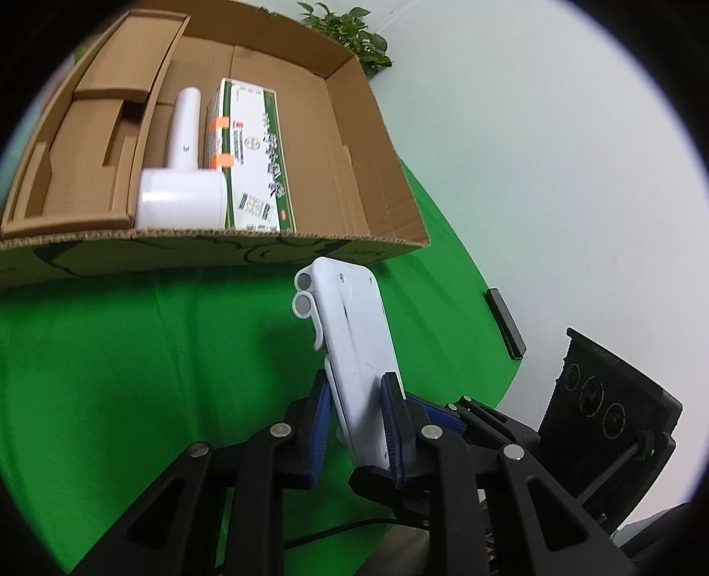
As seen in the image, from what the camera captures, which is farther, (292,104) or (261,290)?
(292,104)

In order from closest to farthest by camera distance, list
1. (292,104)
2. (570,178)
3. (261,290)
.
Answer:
(261,290) < (292,104) < (570,178)

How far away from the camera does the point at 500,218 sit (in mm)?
594

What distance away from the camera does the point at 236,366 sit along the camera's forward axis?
0.535ft

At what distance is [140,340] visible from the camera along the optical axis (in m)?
0.124

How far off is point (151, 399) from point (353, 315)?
124 mm

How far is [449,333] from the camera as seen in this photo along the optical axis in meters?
0.370

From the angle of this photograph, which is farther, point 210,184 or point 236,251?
point 236,251

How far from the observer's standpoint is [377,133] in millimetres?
294

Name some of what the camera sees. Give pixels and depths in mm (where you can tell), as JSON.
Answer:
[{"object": "brown cardboard insert", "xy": [89, 133]}, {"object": "small black bar", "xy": [505, 324], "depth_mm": 523}, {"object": "green-and-white carton", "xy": [253, 160], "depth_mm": 176}, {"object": "green cloth", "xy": [133, 377], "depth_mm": 112}, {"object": "white hair dryer", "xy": [182, 177], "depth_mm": 119}, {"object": "cardboard box", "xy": [390, 208], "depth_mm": 298}]

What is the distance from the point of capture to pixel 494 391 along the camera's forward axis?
39.4 centimetres

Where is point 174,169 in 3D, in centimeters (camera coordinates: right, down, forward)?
(-10.9, -8.2, 12.1)

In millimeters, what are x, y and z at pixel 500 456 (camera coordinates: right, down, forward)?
(43, 44, 64)

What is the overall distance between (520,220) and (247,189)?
0.628 meters

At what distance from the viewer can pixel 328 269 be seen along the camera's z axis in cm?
11.6

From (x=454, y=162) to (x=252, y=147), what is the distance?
0.660 meters

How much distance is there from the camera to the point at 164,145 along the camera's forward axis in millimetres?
151

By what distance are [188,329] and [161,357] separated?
27 millimetres
